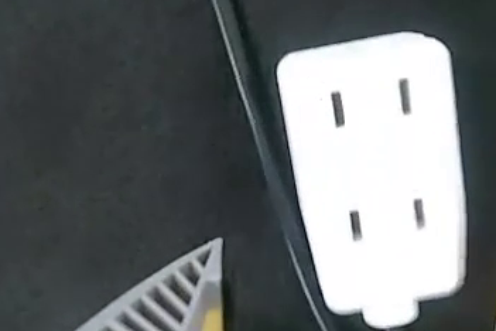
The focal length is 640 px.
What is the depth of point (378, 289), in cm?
12.4
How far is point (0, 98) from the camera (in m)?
0.141
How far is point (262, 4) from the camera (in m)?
0.138
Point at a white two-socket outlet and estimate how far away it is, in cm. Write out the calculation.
Location: (369, 103)
Edges: (359, 40), (403, 324)
Apparent size = √((403 - 359)² + (324 - 40)²) = 287 px
Real size ≈ 5.6 cm
Depth = focal length · real size / apparent size = 640 · 5.6 / 287 = 12.5 cm
